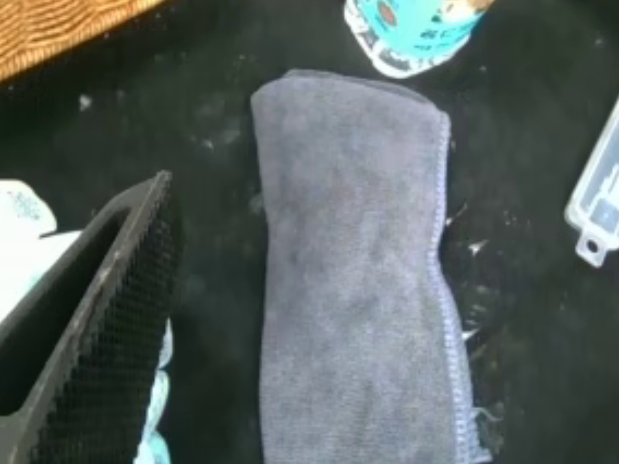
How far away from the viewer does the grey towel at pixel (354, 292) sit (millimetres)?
292

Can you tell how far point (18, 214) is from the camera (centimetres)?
22.6

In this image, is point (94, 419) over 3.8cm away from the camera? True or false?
True

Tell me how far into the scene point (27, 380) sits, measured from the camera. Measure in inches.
3.4

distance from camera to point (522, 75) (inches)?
15.3

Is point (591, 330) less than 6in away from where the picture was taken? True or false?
False

